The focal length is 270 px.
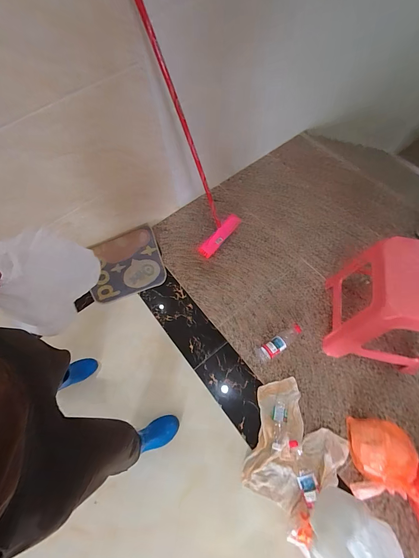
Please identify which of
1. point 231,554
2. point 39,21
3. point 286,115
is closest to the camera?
point 39,21

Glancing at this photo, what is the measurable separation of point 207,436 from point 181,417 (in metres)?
0.126

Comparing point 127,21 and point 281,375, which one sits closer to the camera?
point 127,21

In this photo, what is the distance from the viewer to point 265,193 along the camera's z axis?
157.5 centimetres

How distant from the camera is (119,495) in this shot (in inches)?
41.82

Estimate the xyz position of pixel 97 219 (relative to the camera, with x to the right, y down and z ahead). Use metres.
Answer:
(-0.521, -0.282, 1.245)

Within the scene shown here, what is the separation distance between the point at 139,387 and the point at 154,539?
542 millimetres

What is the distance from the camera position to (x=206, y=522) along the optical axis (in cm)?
103.0

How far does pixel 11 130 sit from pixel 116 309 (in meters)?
0.825

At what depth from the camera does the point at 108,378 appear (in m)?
1.202

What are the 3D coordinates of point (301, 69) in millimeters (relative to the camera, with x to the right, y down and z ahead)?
(369, -844, 1057)

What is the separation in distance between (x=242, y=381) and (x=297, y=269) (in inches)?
23.84

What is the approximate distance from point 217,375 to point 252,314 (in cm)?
31.5

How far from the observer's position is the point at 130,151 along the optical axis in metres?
1.170

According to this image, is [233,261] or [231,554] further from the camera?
[233,261]

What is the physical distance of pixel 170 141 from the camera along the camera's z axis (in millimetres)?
1210

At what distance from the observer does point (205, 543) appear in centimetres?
103.2

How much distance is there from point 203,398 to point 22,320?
2.478 feet

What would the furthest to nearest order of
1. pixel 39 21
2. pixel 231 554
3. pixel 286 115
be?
pixel 286 115 > pixel 231 554 > pixel 39 21

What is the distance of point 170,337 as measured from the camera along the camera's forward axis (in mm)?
1269

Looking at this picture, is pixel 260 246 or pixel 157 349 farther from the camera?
pixel 260 246

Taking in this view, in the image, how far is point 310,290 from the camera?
1329 mm

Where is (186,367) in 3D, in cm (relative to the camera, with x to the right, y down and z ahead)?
(-10.3, 38.5, 120.7)
